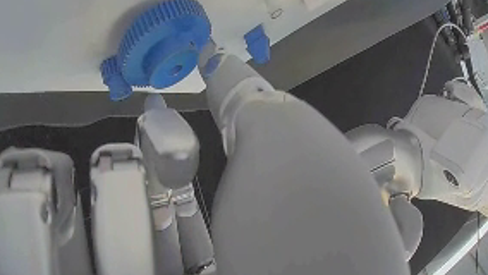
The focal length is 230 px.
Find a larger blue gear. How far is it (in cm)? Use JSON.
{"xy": [162, 45], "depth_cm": 13.1}
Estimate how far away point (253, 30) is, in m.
0.20
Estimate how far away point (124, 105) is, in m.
0.25
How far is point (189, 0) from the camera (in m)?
0.13
